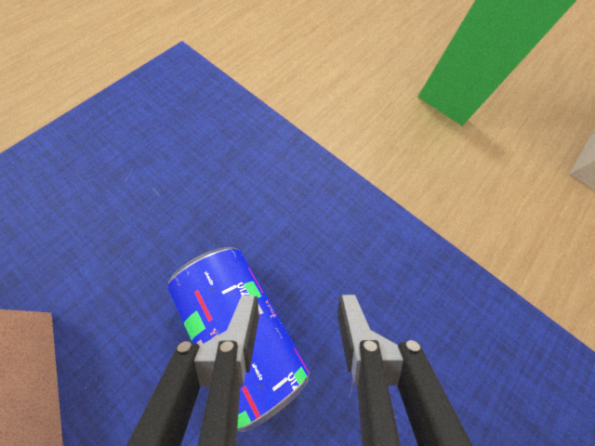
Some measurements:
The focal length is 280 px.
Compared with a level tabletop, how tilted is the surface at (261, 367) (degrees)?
11 deg
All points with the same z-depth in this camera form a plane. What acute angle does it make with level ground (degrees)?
21 deg
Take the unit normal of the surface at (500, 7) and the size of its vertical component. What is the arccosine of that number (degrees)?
90 deg
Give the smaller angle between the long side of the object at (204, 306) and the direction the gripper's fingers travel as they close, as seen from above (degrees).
58 deg
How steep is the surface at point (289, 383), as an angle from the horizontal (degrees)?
32 deg
